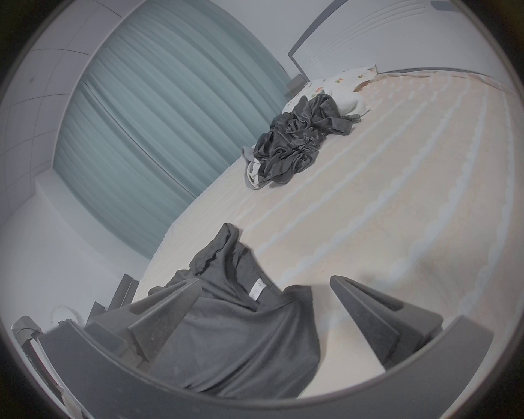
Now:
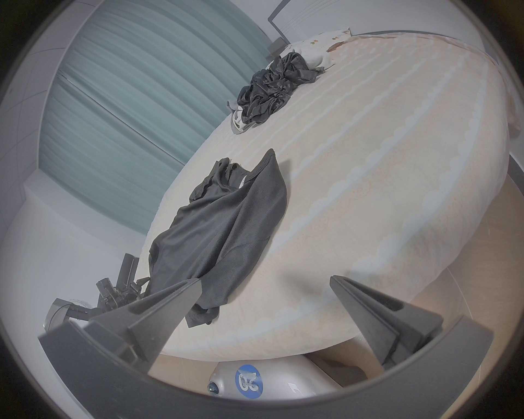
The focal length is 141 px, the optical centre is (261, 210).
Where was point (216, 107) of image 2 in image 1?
[231, 142]
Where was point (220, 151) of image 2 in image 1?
[229, 206]
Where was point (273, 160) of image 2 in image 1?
[307, 307]
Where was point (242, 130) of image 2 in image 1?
[257, 186]
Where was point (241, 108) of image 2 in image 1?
[257, 161]
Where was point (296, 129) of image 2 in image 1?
[335, 221]
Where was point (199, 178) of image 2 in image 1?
[203, 233]
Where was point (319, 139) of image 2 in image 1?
[376, 263]
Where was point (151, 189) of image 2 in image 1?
[158, 215]
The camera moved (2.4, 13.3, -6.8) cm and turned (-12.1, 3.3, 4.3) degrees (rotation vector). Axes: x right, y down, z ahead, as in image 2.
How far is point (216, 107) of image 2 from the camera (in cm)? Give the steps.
Match in image 1: (231, 142)
Lens distortion: too large to triangulate
Depth by eye: about 127.4 cm
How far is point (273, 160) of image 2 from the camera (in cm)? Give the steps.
Match in image 1: (307, 307)
Lens distortion: too large to triangulate
Depth by eye: about 19.9 cm
